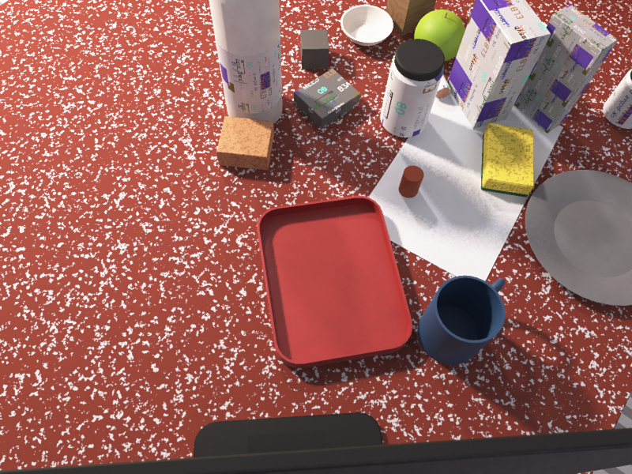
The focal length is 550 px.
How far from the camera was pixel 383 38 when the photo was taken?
0.925 m

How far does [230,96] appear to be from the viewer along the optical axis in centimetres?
81.3

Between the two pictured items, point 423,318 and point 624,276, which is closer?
point 423,318

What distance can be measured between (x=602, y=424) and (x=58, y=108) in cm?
89.0

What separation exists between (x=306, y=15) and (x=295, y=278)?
0.507 metres

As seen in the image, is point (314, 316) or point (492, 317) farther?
point (314, 316)

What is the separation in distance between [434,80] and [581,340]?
0.397m

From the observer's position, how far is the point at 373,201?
0.786m

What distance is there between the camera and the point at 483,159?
0.844m

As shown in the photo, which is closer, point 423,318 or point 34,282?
point 423,318

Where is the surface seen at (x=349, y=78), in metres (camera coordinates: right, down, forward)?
(0.056, -0.262, 0.918)

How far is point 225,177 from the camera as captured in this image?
32.36 inches

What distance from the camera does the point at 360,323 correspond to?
0.722m

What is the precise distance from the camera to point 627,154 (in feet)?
2.843

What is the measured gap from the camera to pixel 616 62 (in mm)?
956

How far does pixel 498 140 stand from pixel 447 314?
286 millimetres

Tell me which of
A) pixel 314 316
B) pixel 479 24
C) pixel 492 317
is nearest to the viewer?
pixel 492 317

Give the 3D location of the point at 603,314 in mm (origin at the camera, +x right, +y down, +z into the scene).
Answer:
(386, 104, 743)

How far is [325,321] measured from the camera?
721 millimetres

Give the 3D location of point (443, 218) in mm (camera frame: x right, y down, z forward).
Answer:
(185, -27, 801)

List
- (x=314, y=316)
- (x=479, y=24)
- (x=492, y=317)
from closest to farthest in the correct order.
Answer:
(x=492, y=317), (x=314, y=316), (x=479, y=24)

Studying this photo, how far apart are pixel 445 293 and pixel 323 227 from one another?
196 mm

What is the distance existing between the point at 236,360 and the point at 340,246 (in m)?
0.209
